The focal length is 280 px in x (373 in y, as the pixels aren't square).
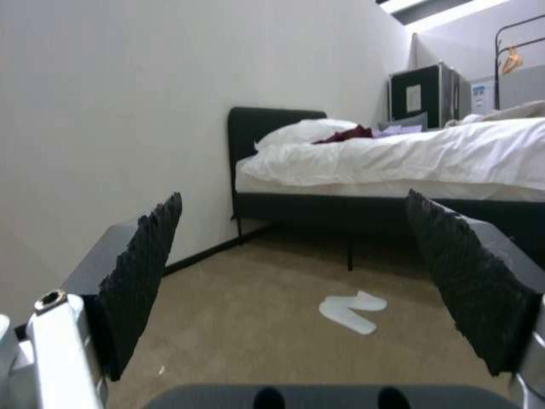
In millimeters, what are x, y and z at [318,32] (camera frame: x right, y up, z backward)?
(492, 1418, -3047)

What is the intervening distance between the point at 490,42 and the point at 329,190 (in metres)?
4.728

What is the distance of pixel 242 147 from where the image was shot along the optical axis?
7.344 ft

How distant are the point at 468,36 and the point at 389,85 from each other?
1.592 m

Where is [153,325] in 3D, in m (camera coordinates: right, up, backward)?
(-0.559, -0.423, -1.297)

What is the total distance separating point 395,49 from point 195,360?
202.54 inches

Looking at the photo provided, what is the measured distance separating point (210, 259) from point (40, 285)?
3.180 ft

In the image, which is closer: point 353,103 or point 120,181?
point 120,181

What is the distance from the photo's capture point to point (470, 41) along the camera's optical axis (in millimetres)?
4737

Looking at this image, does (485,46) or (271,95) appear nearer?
(271,95)

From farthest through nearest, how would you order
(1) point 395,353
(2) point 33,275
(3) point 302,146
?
(3) point 302,146
(2) point 33,275
(1) point 395,353

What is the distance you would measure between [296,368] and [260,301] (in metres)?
0.477

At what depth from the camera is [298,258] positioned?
187.5 centimetres

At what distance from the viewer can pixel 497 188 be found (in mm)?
1117

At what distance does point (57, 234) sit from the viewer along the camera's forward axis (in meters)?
1.402

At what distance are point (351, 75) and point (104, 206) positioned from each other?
10.337ft

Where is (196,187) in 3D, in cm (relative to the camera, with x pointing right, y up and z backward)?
(-55.2, 9.7, -199.5)

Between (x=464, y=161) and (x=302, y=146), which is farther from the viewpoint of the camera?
(x=302, y=146)

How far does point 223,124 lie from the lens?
215.6 cm

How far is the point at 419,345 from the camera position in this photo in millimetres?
988

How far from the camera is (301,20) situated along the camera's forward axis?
2.830 m

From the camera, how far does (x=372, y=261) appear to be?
1678 millimetres

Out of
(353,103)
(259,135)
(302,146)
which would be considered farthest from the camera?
(353,103)
